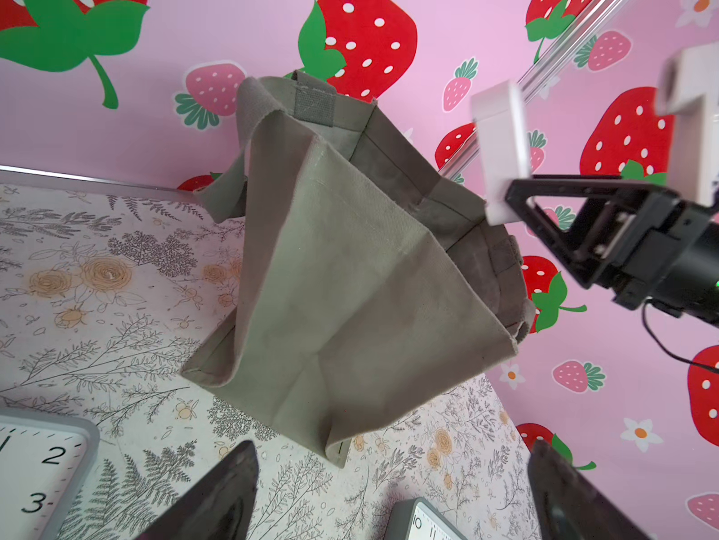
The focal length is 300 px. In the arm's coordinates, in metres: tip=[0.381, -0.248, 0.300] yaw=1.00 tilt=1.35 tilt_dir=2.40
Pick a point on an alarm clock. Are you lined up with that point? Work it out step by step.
Alarm clock: at (501, 154)
Going straight down, the gripper lands: below the image
Offset right in the image ≈ 0.046 m
Offset up in the image ≈ 0.175 m
Image right, in the arm's axes = (cos(yaw), sin(yaw)) = (cos(1.00), sin(1.00)) = (0.540, 0.841)
Image up, in the arm's axes = (-sin(yaw), cos(yaw)) = (-0.841, 0.540)
Move = offset right × image right + offset up × image up = 0.046 × (0.540, 0.841) + 0.175 × (-0.841, 0.540) = (-0.122, 0.133) m
New position = tip + move = (0.381, -0.248) + (-0.122, 0.133) = (0.259, -0.115) m
Length of the move = √((-0.122)² + 0.133²) = 0.180 m
Lined up (within 0.02 m)? 0.180 ≥ 0.02, so no
